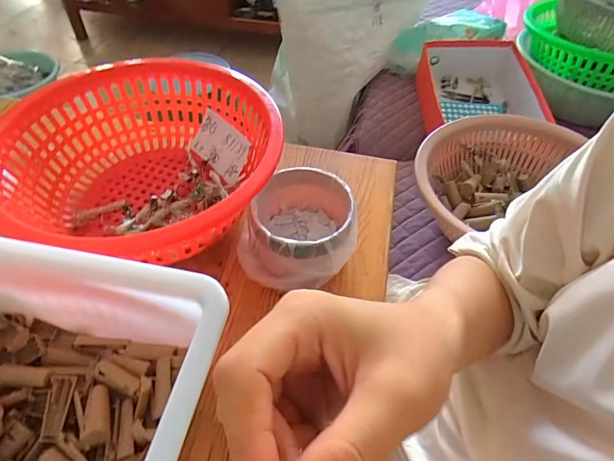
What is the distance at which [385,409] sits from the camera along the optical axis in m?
0.125

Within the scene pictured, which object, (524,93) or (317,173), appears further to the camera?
(524,93)

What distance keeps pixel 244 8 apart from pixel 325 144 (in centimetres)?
105.3

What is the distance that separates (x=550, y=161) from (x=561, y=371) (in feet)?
1.615

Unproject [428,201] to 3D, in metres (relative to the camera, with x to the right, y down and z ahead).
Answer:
(0.171, -0.041, 0.550)

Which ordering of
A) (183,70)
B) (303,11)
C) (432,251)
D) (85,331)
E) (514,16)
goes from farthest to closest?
(514,16) → (303,11) → (432,251) → (183,70) → (85,331)

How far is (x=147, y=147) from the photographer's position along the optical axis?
0.591 m

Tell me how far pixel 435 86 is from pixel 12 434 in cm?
88.7

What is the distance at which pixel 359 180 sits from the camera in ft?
1.868

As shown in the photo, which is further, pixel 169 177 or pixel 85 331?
pixel 169 177

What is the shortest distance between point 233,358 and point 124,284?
0.778ft

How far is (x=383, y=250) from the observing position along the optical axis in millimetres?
497

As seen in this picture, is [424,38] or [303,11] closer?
[303,11]

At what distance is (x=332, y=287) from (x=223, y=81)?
1.032 feet

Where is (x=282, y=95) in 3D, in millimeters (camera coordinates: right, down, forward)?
(-65, -359, 1029)

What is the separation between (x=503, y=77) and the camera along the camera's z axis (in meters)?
0.807

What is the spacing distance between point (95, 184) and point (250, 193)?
277 millimetres

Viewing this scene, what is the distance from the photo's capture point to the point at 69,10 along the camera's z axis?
1755mm

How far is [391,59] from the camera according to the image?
88.2 centimetres

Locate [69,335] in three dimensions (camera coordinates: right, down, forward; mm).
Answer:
(-235, 103, 387)

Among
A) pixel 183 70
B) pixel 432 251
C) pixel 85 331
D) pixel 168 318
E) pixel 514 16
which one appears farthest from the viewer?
pixel 514 16

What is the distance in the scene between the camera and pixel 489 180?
62.8 centimetres

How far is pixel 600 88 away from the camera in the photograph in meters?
0.716
